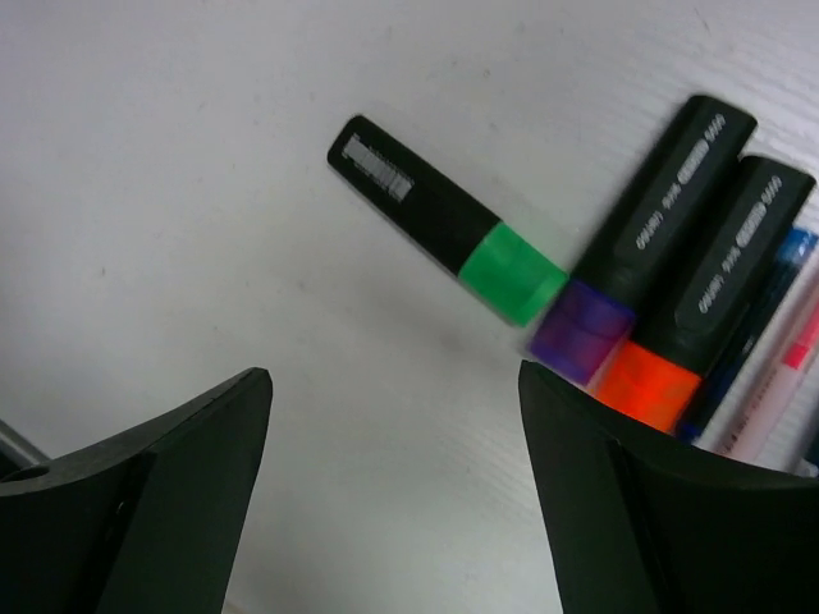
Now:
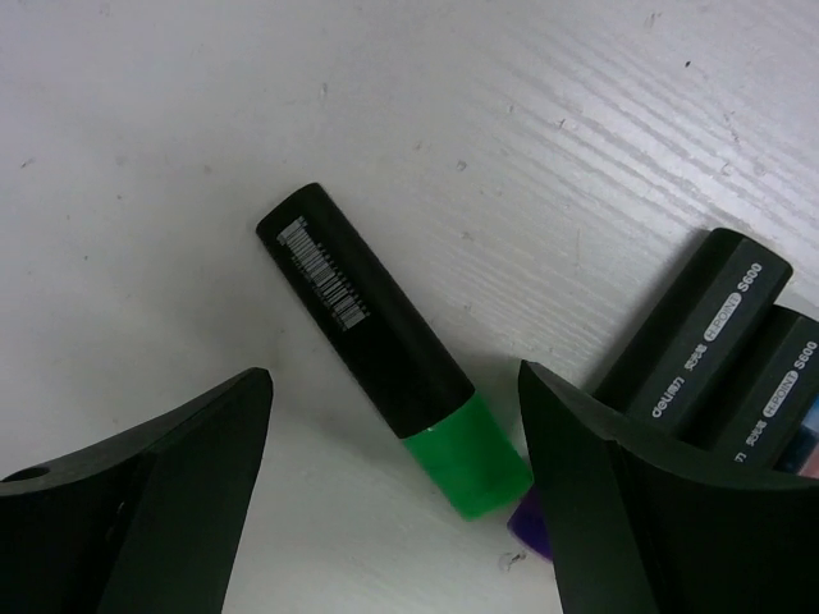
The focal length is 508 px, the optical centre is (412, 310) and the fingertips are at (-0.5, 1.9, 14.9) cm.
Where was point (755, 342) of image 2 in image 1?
[727, 184]
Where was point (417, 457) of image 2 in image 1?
[466, 282]
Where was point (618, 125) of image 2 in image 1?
[607, 28]
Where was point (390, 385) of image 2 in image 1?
[434, 233]
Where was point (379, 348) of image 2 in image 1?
[426, 207]
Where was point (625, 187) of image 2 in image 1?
[614, 75]
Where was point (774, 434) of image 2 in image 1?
[748, 262]
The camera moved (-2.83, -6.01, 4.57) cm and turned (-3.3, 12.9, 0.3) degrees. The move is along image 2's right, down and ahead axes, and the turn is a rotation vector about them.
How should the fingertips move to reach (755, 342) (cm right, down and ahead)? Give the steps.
Match in image 1: (727, 184)
Lens distortion: small
With the camera's turn undone = (727, 184) rotated by (3.3, -12.9, -0.3) degrees = (589, 166)
Disparity in y = 166 - 342 = -176 px
Pixels from centre = 166 - 310 = -144 px
Depth = (focal length · move down - pixels from centre · move ahead) / disparity = (508 · (-6.01) - (-144) · 4.57) / (-176) = (-3053.08 - (-658.08)) / (-176) = -2395 / (-176) = 13.6 cm
Right of the camera = (x - centre x) · depth / focal length = (755 - 412) · 13.6 / 508 = 9.2 cm
Down from the camera = (y - centre y) · depth / focal length = (342 - 310) · 13.6 / 508 = 0.9 cm
From the fingertips = (right, down, depth) - fingertips = (9.2, 0.9, 13.6) - (-0.5, 1.9, 14.9) = (9.7, -1.0, -1.3) cm
Is that point where the fingertips would close? no
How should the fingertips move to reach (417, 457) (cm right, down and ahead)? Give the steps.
Match in image 1: (466, 282)
Lens distortion: small
With the camera's turn undone = (466, 282) rotated by (3.3, -12.9, -0.3) degrees = (351, 252)
Disparity in y = 252 - 457 = -205 px
Pixels from centre = 252 - 310 = -58 px
Depth = (focal length · move down - pixels from centre · move ahead) / disparity = (508 · (-6.01) - (-58) · 4.57) / (-205) = (-3053.08 - (-265.06)) / (-205) = -2788.02 / (-205) = 13.6 cm
Right of the camera = (x - centre x) · depth / focal length = (417 - 412) · 13.6 / 508 = 0.1 cm
Down from the camera = (y - centre y) · depth / focal length = (457 - 310) · 13.6 / 508 = 3.9 cm
From the fingertips = (right, down, depth) - fingertips = (0.1, 3.9, 13.6) - (-0.5, 1.9, 14.9) = (0.6, 2.0, -1.3) cm
Is that point where the fingertips would close? yes
